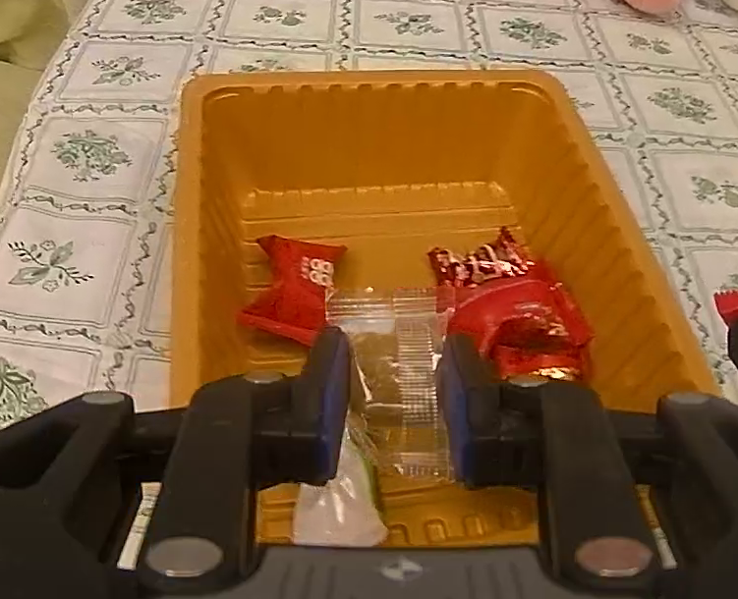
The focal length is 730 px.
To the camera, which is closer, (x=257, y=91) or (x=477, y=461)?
(x=477, y=461)

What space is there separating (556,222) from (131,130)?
0.880ft

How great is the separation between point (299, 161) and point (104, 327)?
145 millimetres

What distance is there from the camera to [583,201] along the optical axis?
0.37 m

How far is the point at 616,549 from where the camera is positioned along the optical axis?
0.212 feet

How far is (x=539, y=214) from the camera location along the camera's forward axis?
40.5 centimetres

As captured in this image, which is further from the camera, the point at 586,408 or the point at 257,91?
the point at 257,91

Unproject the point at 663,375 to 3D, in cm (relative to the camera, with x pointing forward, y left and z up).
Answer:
(30.1, -12.7, -3.6)

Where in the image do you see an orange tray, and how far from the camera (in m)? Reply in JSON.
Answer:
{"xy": [625, 227], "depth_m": 0.338}

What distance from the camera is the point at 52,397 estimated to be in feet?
1.07

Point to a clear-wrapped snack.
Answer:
(393, 384)

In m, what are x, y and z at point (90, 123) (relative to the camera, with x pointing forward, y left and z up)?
(0.443, 0.182, 0.109)

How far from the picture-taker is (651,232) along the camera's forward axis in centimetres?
42.6

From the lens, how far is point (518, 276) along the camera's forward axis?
36.3 centimetres

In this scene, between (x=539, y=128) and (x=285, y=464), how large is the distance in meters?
0.35

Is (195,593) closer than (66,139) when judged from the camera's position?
Yes

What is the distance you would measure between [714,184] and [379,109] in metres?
0.24

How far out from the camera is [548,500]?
75mm

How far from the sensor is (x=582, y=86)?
1.670 feet
